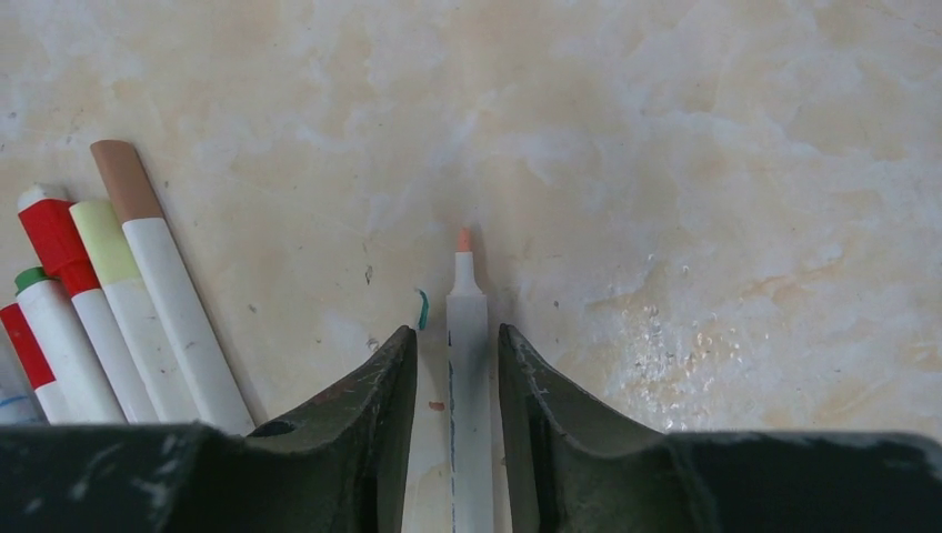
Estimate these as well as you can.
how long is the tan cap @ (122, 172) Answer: around 1.2 in
